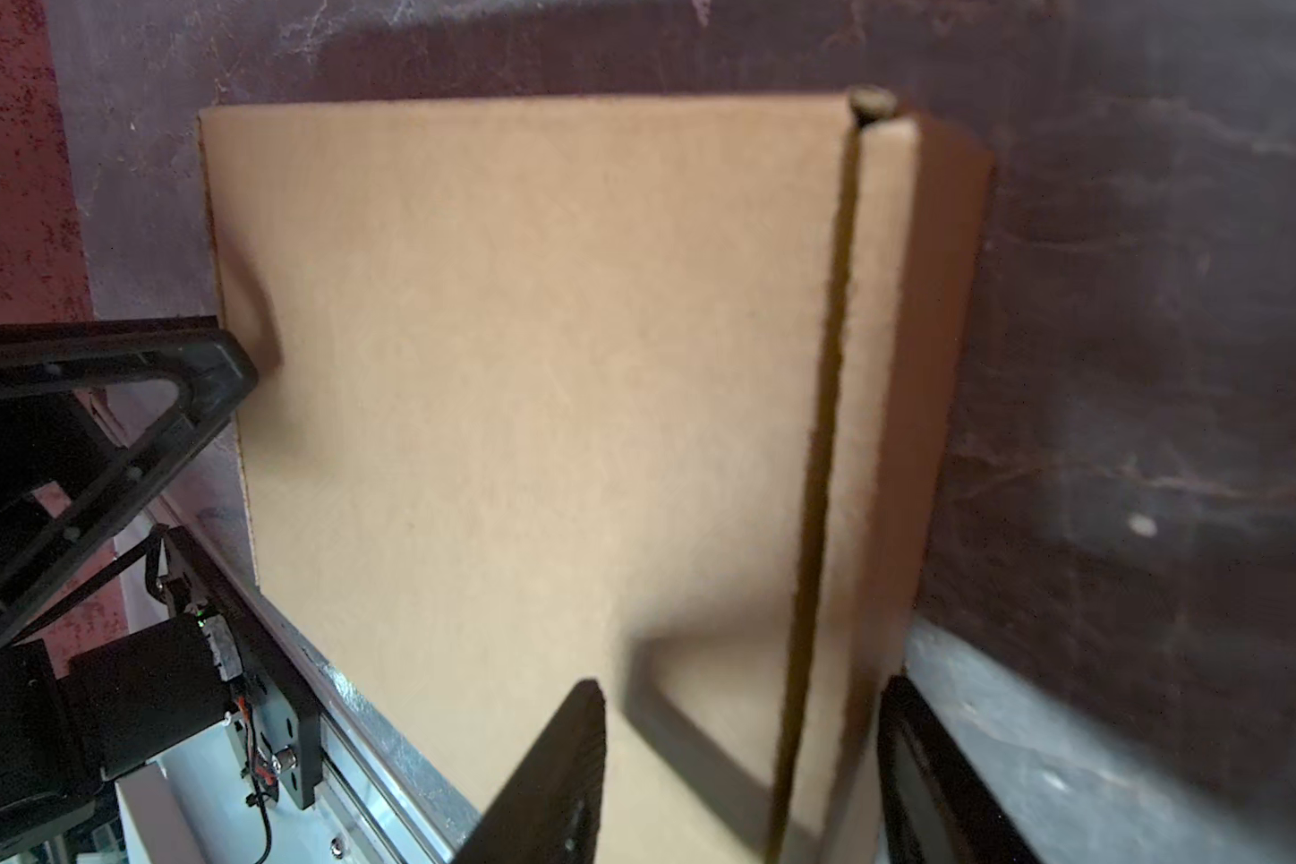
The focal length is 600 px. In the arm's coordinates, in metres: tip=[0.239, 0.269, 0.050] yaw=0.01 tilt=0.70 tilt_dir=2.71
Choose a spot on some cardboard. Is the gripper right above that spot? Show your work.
Cardboard: pixel (597, 329)
Spot straight below the gripper: (727, 715)
Offset right in the picture ≈ -0.020 m
Offset up in the picture ≈ 0.056 m
Picture right, in the arm's axes = (cos(yaw), sin(yaw)) = (cos(0.01), sin(0.01)) = (1.000, 0.010)
Picture up, in the arm's axes = (-sin(yaw), cos(yaw)) = (-0.010, 1.000)
Move = offset right * picture right + offset up * picture up = -0.020 * (1.000, 0.010) + 0.056 * (-0.010, 1.000) = (-0.021, 0.056) m
New position = tip + move = (0.239, 0.269) + (-0.021, 0.056) = (0.218, 0.325) m
Length of the move = sqrt((-0.021)^2 + 0.056^2) = 0.060 m
Lined up (within 0.02 m)? 0.060 >= 0.02, so no
